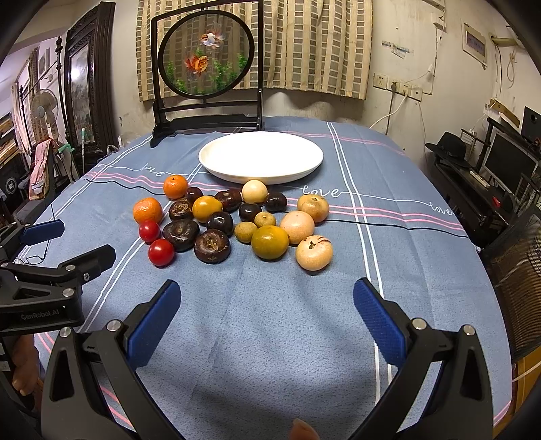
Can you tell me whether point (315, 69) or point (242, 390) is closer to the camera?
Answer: Point (242, 390)
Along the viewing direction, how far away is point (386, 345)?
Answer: ~64mm
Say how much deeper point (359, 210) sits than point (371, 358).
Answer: ~161mm
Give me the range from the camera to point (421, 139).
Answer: ~996mm
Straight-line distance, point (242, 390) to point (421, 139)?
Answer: ~1486mm
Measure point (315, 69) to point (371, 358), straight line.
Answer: ~1205mm
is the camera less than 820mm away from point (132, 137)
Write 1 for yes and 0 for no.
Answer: 0
